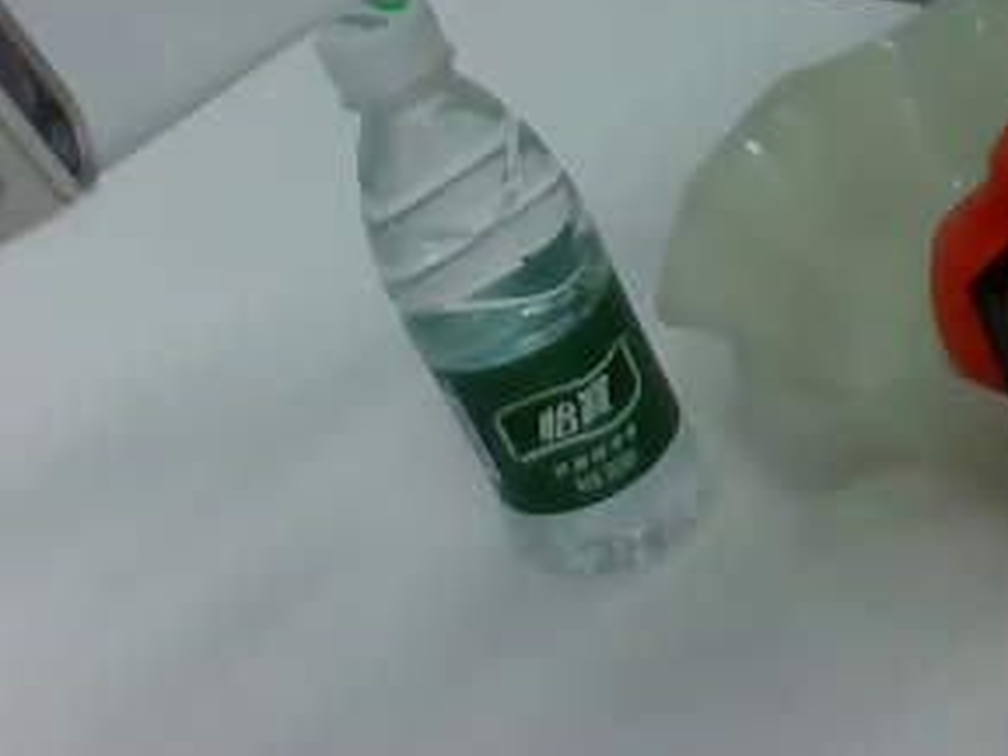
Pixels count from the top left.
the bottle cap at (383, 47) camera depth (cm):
53.7
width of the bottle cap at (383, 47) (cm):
2.9
